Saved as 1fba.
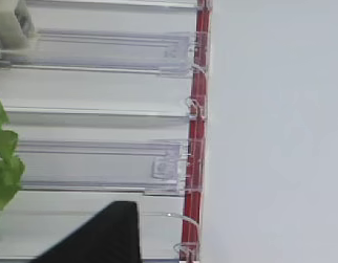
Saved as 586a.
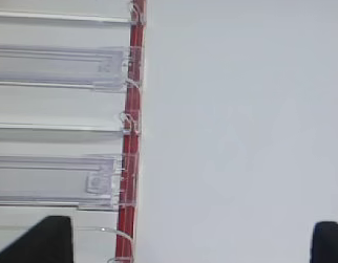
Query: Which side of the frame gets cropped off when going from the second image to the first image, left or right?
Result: right
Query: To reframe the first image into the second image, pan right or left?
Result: right
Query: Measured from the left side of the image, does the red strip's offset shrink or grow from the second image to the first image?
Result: grow
